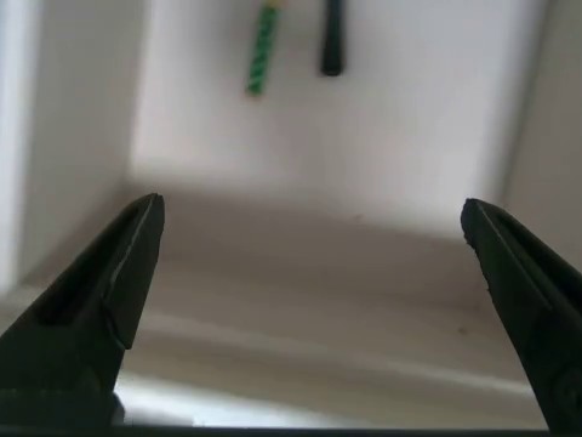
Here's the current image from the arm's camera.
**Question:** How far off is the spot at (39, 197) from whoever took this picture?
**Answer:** 257 millimetres

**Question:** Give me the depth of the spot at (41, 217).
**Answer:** 260 millimetres

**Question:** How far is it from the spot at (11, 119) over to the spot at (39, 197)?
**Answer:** 51 millimetres

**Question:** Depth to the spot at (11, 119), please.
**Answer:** 236 millimetres

